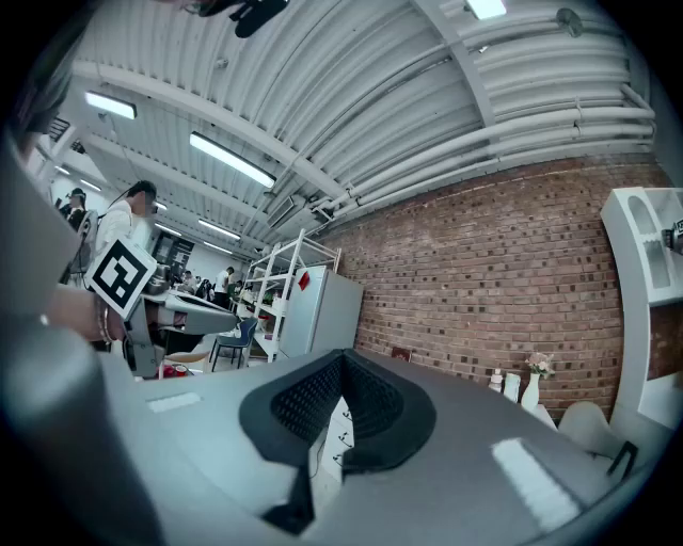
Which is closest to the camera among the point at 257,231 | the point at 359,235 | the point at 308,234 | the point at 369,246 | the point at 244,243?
the point at 369,246

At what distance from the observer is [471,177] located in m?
1.135

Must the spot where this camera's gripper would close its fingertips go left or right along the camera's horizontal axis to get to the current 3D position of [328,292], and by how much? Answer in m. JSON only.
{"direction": "left", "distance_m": 0.122}

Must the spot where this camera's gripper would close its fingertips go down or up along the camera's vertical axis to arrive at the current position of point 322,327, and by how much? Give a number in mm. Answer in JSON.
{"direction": "down", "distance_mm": 411}

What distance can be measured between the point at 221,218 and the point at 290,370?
499.4 cm

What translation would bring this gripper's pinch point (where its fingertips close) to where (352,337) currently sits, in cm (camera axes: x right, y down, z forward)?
(9.2, 59.7, 138.3)

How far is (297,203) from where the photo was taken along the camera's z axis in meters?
2.312

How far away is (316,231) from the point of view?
277.4cm

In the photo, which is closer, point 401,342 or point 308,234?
point 401,342

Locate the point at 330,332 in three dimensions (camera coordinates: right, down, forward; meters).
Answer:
(-0.114, 0.520, 1.301)

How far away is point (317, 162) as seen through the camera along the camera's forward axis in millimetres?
1787

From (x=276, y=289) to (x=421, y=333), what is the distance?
217.5 centimetres

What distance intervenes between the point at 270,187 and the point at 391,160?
1495 mm

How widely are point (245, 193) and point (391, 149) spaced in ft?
8.585

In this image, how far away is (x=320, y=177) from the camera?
1.888m

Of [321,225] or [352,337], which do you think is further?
[321,225]

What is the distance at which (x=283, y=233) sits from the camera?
10.429 feet

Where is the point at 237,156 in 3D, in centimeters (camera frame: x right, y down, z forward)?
(-119.8, -129.0, 138.8)

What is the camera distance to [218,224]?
3846 mm

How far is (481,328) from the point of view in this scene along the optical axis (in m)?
0.834

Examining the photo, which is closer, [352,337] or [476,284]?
[476,284]

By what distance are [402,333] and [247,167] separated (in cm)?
237.9

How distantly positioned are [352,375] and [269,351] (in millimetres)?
1759

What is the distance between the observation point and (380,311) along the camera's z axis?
1470 mm

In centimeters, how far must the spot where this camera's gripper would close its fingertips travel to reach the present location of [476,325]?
121.4

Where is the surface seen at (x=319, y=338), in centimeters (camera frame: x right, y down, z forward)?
(-19.4, 54.5, 122.2)

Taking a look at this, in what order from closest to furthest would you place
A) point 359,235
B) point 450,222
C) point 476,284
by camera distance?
1. point 476,284
2. point 450,222
3. point 359,235
